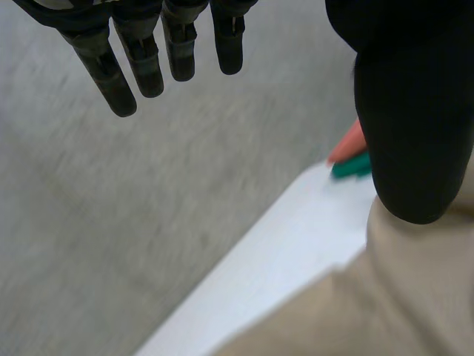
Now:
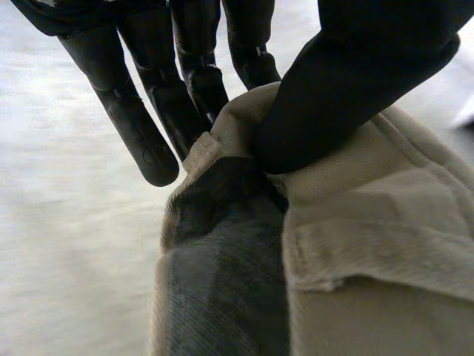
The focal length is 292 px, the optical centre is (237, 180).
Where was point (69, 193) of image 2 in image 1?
out of view
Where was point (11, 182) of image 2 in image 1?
out of view
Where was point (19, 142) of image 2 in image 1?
out of view
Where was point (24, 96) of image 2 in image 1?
out of view
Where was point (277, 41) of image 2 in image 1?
out of view
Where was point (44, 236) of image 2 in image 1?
out of view
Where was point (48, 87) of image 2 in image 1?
out of view
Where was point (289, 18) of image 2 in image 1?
out of view
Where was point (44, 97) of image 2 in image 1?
out of view
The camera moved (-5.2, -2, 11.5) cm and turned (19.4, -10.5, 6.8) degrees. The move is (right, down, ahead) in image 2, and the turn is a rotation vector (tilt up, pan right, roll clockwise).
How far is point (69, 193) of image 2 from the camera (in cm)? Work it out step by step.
In image 1: out of view, so can't triangulate
Depth by eye ≈ 61.3 cm
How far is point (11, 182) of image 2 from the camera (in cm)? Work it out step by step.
In image 1: out of view, so can't triangulate
Depth by eye ≈ 58.6 cm
